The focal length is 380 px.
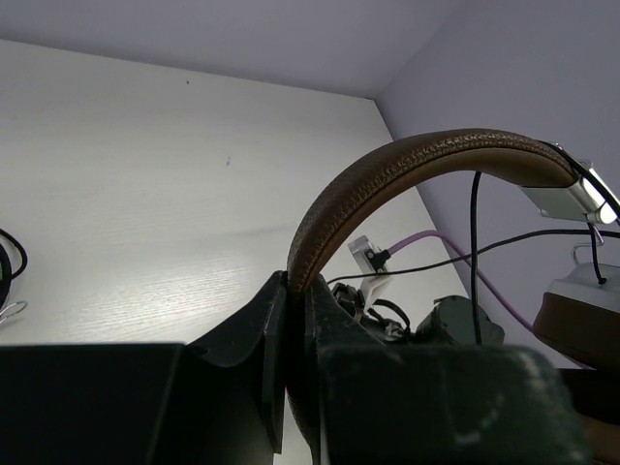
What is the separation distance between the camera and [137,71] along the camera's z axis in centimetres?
59.3

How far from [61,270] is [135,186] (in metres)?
0.14

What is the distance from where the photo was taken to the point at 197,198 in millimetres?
552

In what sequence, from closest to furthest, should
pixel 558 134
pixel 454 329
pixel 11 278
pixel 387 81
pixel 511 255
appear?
pixel 454 329 < pixel 11 278 < pixel 558 134 < pixel 511 255 < pixel 387 81

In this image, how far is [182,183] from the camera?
0.55m

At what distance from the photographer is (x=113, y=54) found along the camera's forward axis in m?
0.59

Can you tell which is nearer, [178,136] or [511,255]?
[178,136]

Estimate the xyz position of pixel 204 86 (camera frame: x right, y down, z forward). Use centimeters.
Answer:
(-18.8, -26.3, 65.7)

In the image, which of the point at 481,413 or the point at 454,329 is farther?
the point at 454,329

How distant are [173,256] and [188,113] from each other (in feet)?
0.83

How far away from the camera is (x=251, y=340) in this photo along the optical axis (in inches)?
3.17

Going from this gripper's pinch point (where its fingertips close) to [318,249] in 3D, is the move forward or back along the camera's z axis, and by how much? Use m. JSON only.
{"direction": "back", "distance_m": 0.028}

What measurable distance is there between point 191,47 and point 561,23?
0.63 metres

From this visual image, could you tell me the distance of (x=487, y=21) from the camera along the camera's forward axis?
72.6 cm

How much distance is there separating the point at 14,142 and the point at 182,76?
28.4 centimetres

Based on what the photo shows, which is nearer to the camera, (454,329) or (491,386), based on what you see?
(491,386)

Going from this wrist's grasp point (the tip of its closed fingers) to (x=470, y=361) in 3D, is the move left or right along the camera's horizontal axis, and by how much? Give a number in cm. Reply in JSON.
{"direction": "right", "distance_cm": 2.0}

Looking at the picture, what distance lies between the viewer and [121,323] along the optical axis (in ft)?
1.40

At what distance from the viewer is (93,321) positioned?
0.41 m

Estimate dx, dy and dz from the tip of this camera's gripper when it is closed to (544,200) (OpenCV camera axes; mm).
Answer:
(111, -33, 20)

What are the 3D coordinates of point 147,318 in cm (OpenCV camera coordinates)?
(-19.4, 9.5, 44.4)

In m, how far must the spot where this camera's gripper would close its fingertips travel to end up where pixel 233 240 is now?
0.42

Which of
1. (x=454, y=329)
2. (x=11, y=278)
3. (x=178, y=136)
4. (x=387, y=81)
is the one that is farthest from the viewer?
(x=387, y=81)

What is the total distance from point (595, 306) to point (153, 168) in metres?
0.53

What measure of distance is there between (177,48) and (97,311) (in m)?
0.44

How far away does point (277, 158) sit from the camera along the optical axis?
2.216ft

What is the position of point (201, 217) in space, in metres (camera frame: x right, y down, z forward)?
(-0.159, -0.029, 0.542)
